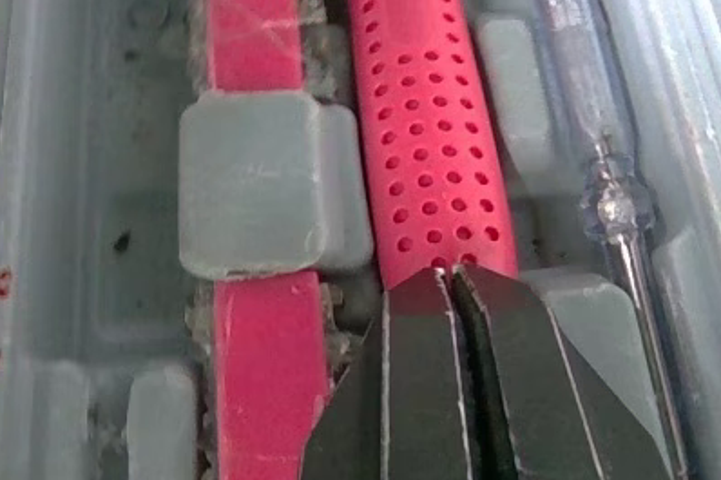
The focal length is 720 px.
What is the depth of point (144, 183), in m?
0.12
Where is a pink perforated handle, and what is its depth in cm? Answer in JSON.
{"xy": [430, 149], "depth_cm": 11.2}
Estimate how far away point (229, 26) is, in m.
0.12
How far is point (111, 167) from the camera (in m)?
0.12
